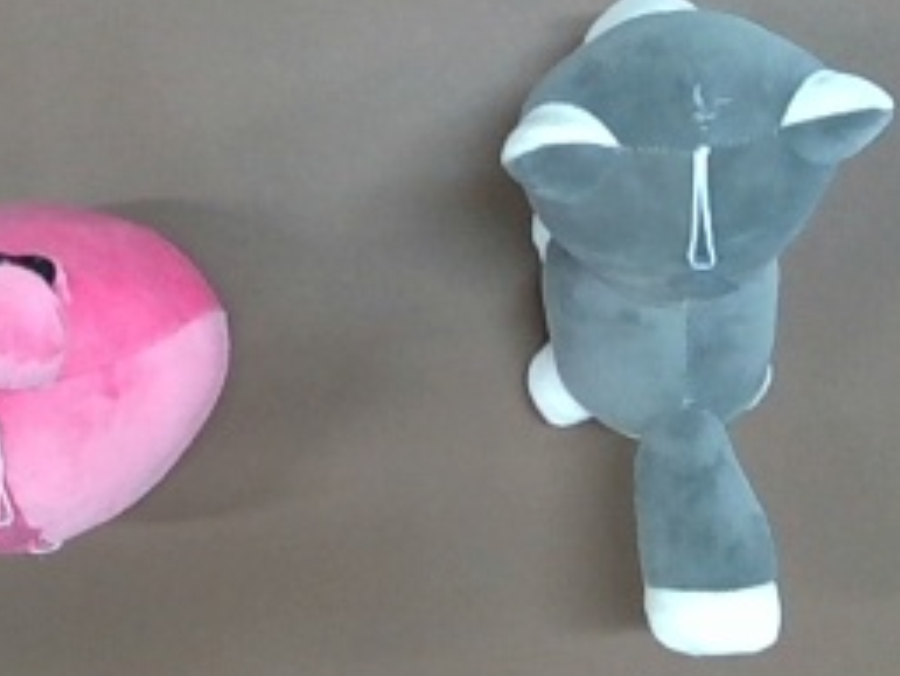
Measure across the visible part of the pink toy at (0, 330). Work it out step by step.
Physical span ≈ 13.9 cm
Endpoints: (0, 208), (0, 551)
Span in pixels = 551 − 208 = 343 px
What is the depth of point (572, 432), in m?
0.646
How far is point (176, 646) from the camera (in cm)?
65.8
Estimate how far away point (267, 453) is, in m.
0.654
